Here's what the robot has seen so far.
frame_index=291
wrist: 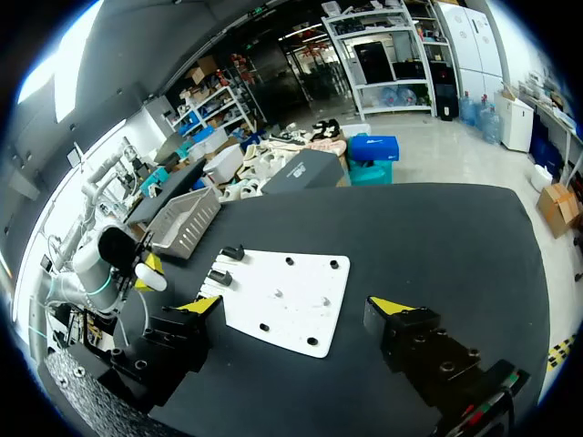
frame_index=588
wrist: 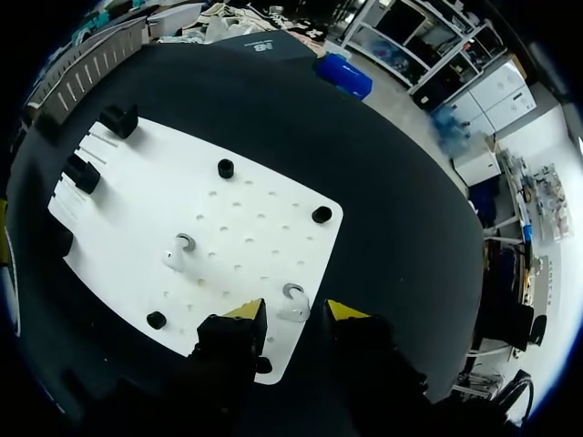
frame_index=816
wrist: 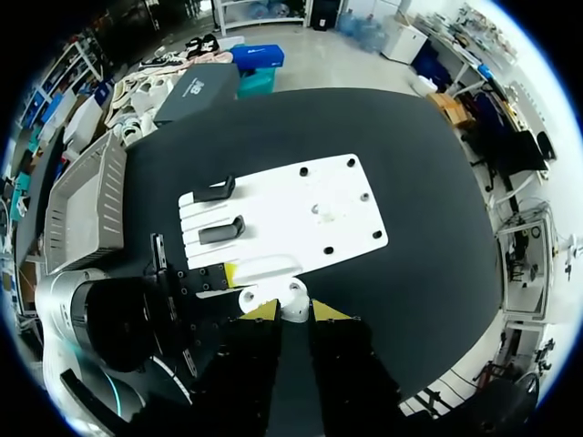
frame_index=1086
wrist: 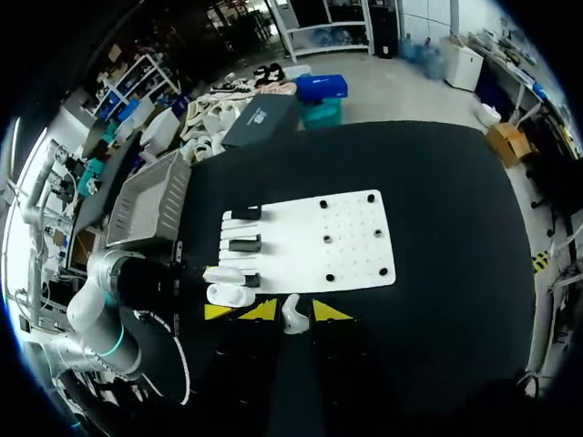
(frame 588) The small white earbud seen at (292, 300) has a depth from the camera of 0.131 meters.
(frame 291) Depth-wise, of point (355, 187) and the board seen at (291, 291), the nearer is the board seen at (291, 291).
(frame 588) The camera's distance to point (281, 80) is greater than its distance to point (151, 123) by 0.064 meters.
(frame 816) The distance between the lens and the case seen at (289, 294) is 0.130 meters.
